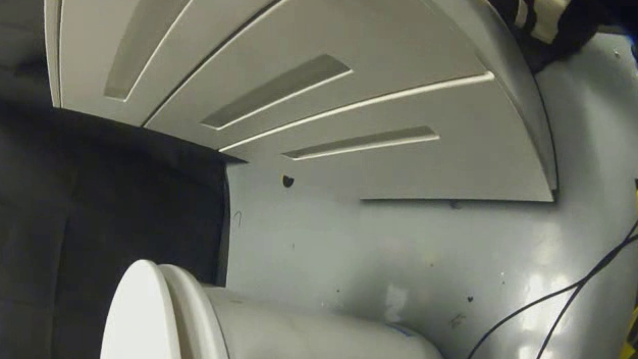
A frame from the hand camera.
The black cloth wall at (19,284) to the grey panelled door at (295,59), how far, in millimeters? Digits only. 879
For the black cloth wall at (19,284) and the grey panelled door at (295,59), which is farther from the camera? black cloth wall
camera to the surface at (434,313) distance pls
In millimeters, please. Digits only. 407
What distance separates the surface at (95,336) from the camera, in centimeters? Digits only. 63.5
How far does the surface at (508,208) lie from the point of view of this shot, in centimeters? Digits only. 38.5
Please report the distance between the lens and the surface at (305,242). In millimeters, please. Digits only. 638
